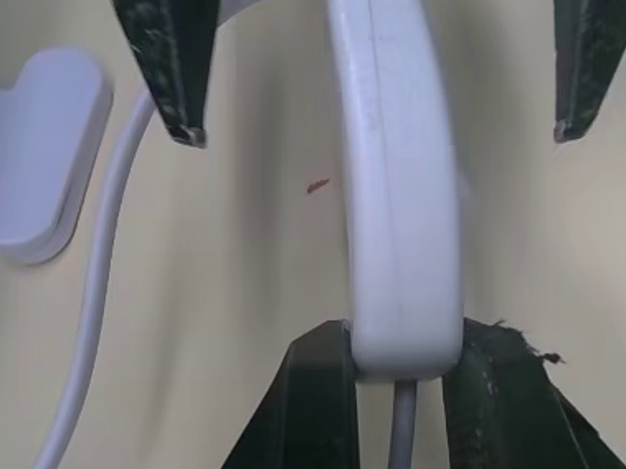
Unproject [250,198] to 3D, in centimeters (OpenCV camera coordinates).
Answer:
(-1.7, -1.0, 18.2)

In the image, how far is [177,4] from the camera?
0.080m

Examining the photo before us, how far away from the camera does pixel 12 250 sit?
0.187 m

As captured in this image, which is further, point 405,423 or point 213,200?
point 213,200

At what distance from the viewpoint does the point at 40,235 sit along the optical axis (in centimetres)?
18.6

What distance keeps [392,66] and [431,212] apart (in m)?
0.020

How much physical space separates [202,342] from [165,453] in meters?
0.029

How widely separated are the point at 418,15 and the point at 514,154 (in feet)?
0.284

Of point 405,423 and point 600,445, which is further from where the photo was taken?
point 405,423

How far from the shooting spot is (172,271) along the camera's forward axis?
0.589 ft

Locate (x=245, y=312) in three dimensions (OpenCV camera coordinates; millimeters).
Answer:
(-17, 20, 168)

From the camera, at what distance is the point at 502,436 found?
0.216ft

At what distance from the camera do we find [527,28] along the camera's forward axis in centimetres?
18.1

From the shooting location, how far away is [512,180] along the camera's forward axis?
16.2cm

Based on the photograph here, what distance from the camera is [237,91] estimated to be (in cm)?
20.0

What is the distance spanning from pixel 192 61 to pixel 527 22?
12.8 cm

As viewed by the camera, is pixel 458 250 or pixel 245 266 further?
pixel 245 266

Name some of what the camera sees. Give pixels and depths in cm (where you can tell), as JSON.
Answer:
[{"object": "thin white cord", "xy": [86, 329]}, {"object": "oblong white switch", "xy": [392, 179], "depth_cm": 7.9}]
